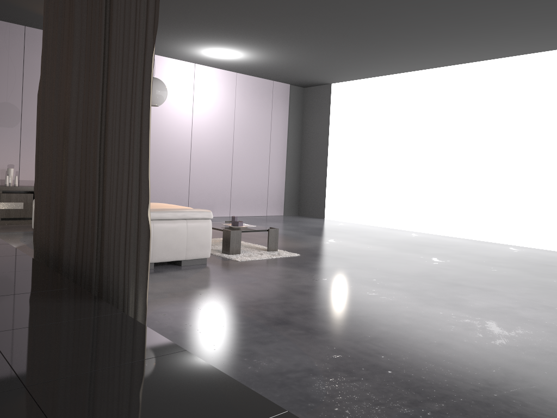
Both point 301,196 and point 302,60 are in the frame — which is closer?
point 302,60

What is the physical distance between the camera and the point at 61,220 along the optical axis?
3174 millimetres

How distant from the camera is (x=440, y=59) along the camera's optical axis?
8.08 meters

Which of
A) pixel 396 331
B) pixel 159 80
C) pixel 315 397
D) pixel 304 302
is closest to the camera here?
pixel 315 397

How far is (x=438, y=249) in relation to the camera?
6.67 meters

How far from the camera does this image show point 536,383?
2249 mm

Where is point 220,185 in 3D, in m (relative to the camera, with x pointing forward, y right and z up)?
(9.87, -1.20, -0.01)

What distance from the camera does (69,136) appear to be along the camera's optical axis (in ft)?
9.98

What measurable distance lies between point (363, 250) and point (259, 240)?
1.44m

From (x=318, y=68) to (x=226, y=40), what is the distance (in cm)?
229

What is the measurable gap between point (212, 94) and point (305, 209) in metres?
3.43

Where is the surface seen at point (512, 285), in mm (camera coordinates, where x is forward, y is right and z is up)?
(4477, 2171, -931)

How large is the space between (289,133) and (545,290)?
7.40m

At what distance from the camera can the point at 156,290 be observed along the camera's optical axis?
142 inches

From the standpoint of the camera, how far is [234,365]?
7.48 ft

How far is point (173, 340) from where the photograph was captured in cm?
258

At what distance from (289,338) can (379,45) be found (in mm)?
5834

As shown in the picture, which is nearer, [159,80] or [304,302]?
[304,302]

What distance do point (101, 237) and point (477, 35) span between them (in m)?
6.00

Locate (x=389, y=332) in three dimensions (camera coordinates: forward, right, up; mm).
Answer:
(2902, 670, -885)

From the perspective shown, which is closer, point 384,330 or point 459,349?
point 459,349

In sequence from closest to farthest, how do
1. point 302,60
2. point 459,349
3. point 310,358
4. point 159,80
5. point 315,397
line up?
point 315,397
point 310,358
point 459,349
point 159,80
point 302,60

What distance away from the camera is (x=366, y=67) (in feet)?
29.5
